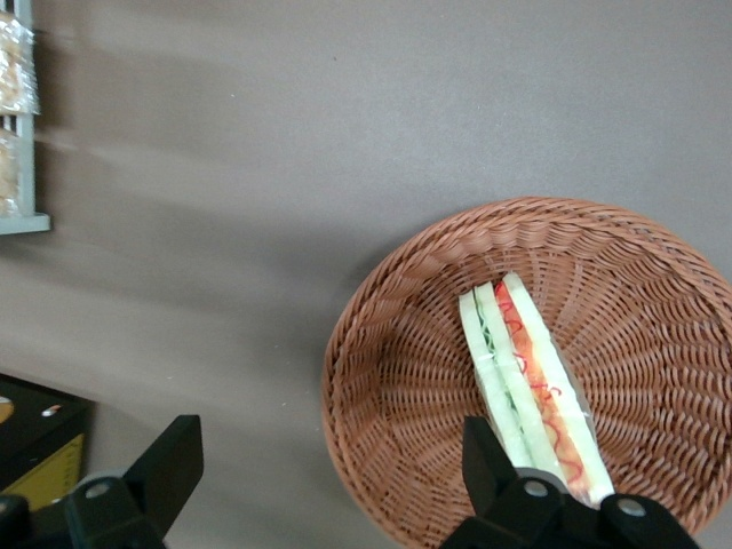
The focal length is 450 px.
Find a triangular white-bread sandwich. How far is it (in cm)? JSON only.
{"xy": [575, 446], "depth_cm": 24.6}
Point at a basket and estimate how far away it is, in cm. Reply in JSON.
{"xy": [636, 308], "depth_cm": 32.8}
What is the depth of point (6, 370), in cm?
40.5
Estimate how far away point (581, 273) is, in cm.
32.4
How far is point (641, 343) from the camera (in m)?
0.331
